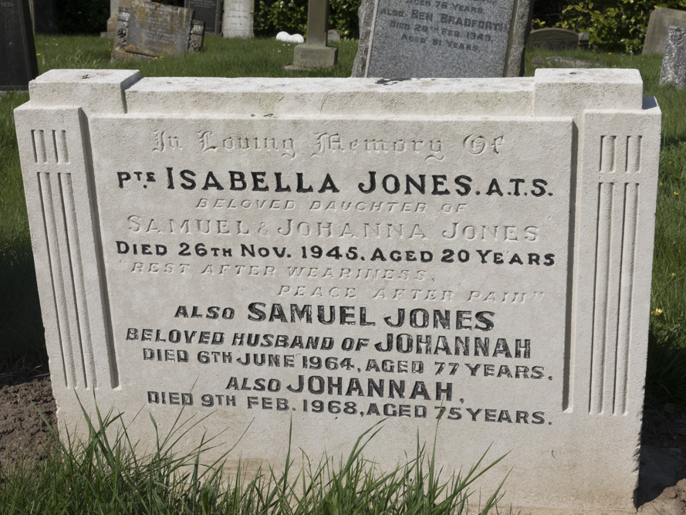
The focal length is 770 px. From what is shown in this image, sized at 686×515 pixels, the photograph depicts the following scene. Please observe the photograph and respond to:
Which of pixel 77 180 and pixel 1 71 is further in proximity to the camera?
pixel 1 71

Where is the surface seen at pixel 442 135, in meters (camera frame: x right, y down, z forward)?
(0.27, -0.33, 2.12)

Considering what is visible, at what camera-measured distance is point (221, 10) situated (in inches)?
549

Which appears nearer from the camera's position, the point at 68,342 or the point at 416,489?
the point at 416,489

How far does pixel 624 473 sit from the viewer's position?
234 centimetres

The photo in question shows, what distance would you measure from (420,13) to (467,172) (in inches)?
109

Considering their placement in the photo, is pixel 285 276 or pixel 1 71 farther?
pixel 1 71

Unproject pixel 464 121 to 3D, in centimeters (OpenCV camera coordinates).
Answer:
(33, -37, 210)

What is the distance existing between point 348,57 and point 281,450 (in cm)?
775

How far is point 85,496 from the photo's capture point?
6.50 ft

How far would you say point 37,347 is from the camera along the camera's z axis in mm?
3086

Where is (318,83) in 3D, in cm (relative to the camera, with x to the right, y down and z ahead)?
(-7, -51, 227)

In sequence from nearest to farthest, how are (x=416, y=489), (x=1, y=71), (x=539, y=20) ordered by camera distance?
(x=416, y=489)
(x=1, y=71)
(x=539, y=20)

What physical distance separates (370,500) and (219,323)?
0.73m

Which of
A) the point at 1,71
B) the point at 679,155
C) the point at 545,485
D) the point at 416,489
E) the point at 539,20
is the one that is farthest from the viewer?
the point at 539,20

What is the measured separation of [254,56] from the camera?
345 inches

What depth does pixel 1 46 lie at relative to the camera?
6815mm

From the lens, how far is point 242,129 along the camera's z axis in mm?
2188

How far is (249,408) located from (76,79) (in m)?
1.14

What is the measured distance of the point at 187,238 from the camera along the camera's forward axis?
7.62ft

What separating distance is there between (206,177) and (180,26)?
28.6ft

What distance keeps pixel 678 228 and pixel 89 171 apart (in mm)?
2832

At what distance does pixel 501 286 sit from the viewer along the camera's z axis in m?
2.24
